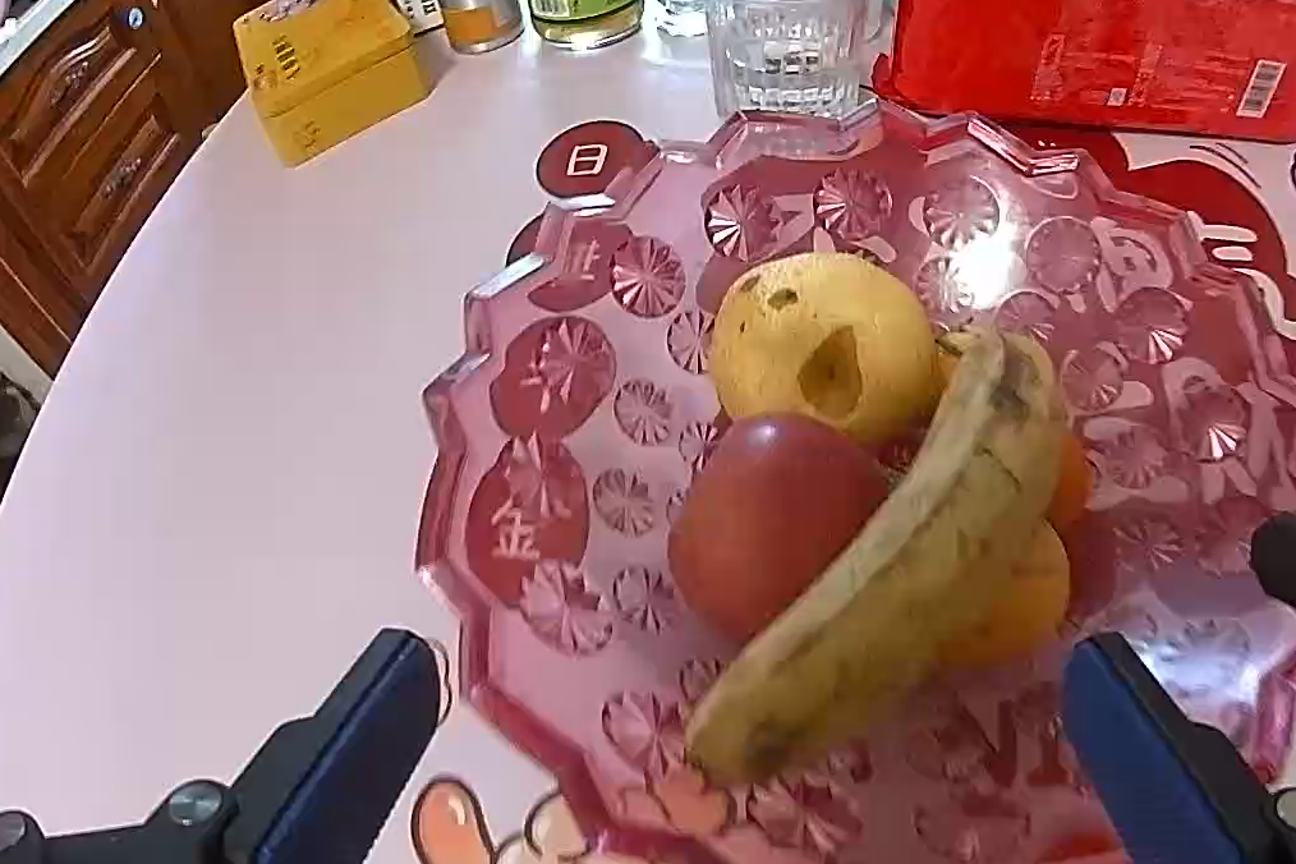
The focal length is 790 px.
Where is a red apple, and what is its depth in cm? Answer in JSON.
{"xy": [772, 516], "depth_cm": 19.6}
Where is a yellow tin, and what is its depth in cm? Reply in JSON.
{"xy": [331, 63], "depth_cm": 37.5}
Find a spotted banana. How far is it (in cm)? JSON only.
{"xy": [913, 555], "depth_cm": 16.6}
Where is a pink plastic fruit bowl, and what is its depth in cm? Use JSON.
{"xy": [542, 376], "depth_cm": 24.4}
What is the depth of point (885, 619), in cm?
16.2
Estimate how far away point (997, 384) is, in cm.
19.0
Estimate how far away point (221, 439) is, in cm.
29.5
